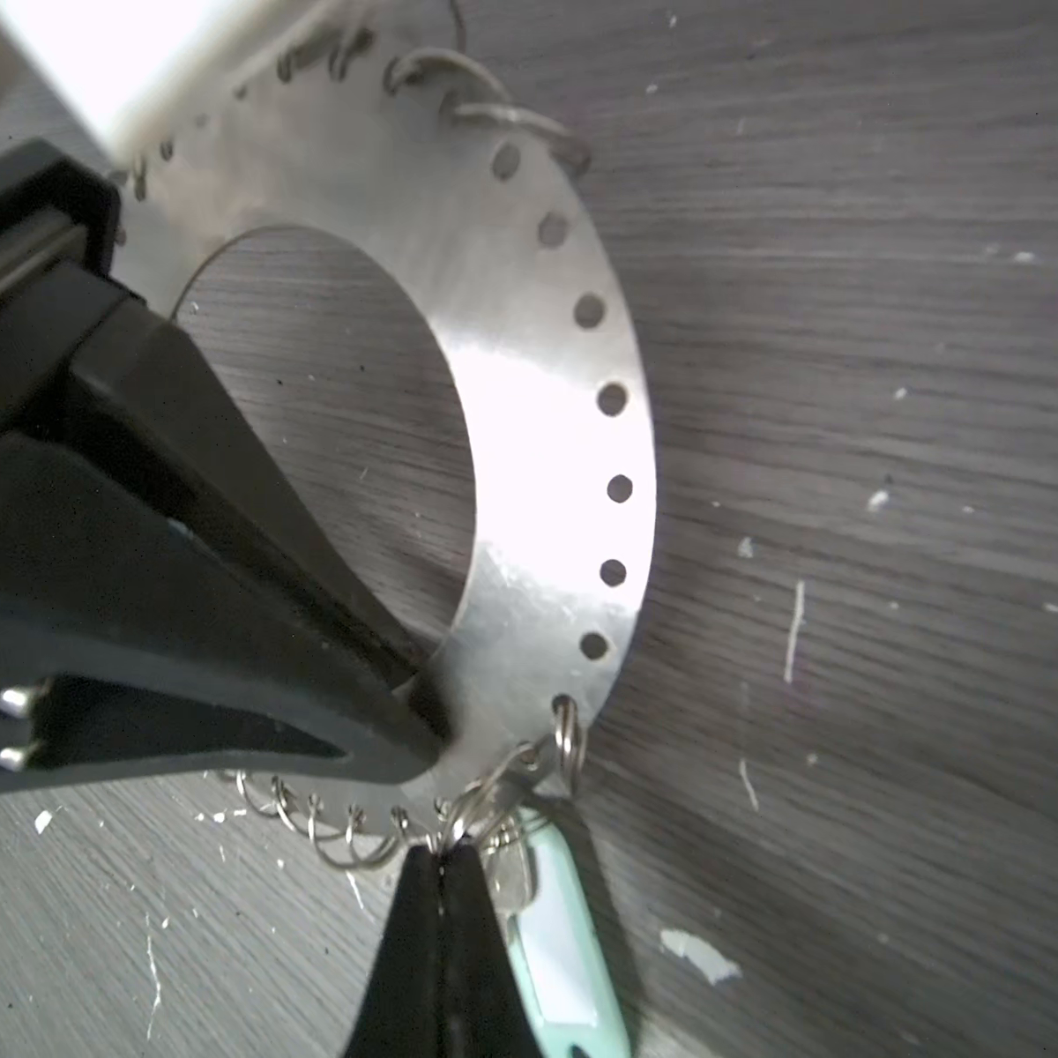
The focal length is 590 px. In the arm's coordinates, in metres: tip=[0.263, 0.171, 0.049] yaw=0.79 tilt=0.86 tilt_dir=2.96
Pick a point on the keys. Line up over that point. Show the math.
Keys: pixel (556, 944)
Going straight down, the gripper lands at: (504, 836)
Gap right in the image ≈ 0.008 m
Gap up in the image ≈ -0.018 m
Image right, in the arm's axes = (cos(yaw), sin(yaw)) = (cos(0.79), sin(0.79)) = (0.704, 0.710)
Image up, in the arm's axes = (-sin(yaw), cos(yaw)) = (-0.710, 0.704)
Move = gap right · image right + gap up · image up = 0.008 · (0.704, 0.710) + (-0.018) · (-0.710, 0.704) = (0.018, -0.007) m
Goal = tip + move = (0.263, 0.171) + (0.018, -0.007) = (0.281, 0.164) m
Length of the move = √(0.018² + (-0.007)²) = 0.019 m
Lined up before moving (within 0.02 m)? 0.019 < 0.02, so yes
